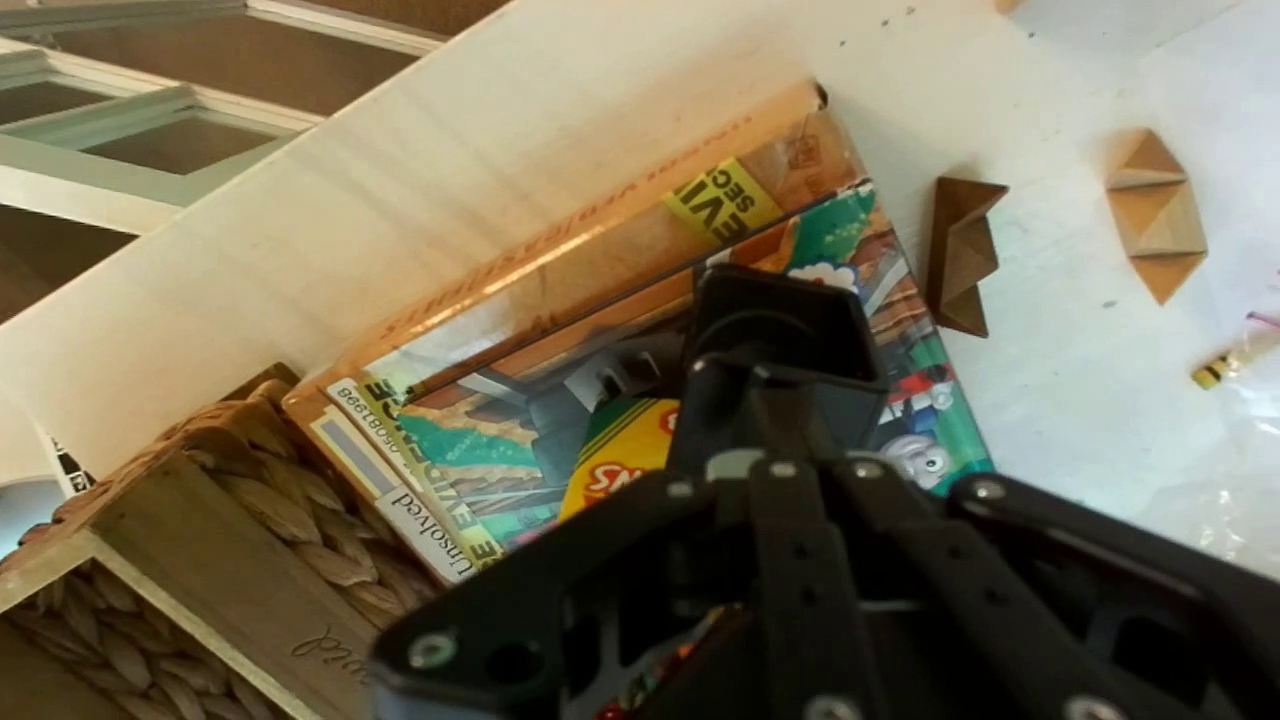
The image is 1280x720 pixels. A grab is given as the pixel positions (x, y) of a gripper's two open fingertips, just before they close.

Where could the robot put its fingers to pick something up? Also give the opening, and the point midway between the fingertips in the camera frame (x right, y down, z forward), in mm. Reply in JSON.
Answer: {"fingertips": [[1091, 242], [1211, 191]], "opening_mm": 43, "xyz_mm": [197, -57, 286]}

